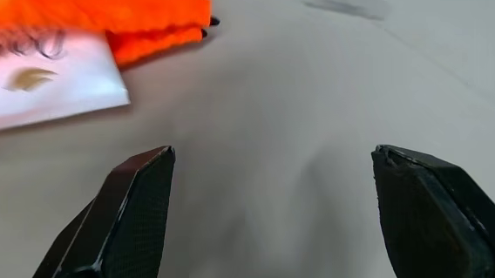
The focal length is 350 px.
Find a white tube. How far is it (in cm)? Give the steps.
Position in the image: (41, 87)
Endpoints: (31, 37), (48, 119)
Span in the image = √((48 - 31)² + (119 - 37)²) = 84 px
True span ≈ 3.2 cm
Depth = focal length · true span / span in the image = 350 · 3.2 / 84 = 13.3 cm
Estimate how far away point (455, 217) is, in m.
0.063
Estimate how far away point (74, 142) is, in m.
0.122
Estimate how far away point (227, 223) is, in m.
0.116
